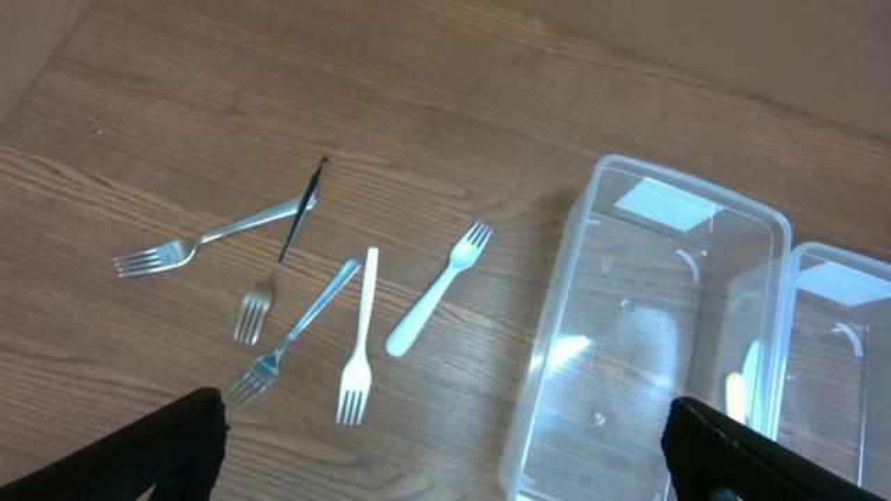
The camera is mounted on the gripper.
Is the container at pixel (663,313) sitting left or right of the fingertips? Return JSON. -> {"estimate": "right"}
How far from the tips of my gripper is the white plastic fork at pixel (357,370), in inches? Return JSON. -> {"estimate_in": 13.7}
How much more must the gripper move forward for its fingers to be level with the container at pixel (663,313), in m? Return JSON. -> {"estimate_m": 0.324}
